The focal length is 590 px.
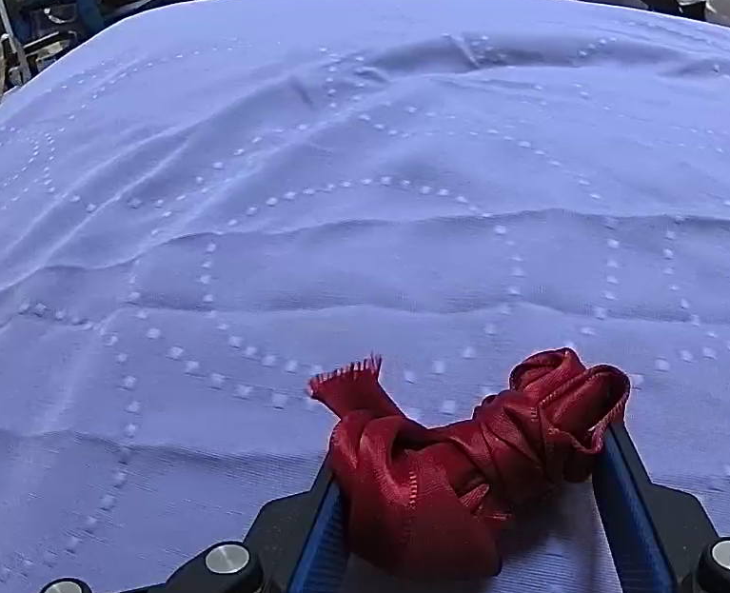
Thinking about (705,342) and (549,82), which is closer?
(705,342)

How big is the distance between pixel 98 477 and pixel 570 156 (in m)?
0.193

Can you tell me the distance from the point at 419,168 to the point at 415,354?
0.275 feet

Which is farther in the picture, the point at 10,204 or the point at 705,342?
the point at 10,204

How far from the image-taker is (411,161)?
21.2 centimetres

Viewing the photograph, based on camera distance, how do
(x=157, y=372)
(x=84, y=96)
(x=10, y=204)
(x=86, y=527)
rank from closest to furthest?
(x=86, y=527) → (x=157, y=372) → (x=10, y=204) → (x=84, y=96)

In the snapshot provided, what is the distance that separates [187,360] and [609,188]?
0.152 metres

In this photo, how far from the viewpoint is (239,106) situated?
0.806 ft

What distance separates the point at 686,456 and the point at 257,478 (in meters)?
0.104

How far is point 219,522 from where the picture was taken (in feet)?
0.418

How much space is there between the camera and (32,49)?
4.458ft

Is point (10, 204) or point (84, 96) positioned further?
point (84, 96)

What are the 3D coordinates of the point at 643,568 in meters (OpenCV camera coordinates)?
(0.039, 0.041, 0.072)

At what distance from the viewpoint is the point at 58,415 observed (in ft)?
0.496

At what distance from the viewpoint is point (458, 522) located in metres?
0.095

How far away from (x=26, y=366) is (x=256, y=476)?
0.298 ft

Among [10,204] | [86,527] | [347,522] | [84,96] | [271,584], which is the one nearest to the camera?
[271,584]

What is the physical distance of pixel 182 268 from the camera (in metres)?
0.185

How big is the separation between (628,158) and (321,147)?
0.392 ft

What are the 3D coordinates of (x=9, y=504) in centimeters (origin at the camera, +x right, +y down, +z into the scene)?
(-10.2, 5.6, 13.3)

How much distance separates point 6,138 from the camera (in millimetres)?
278

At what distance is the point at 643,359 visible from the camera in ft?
0.472

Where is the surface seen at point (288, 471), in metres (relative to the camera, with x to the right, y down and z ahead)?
(-0.019, 0.041, 0.134)
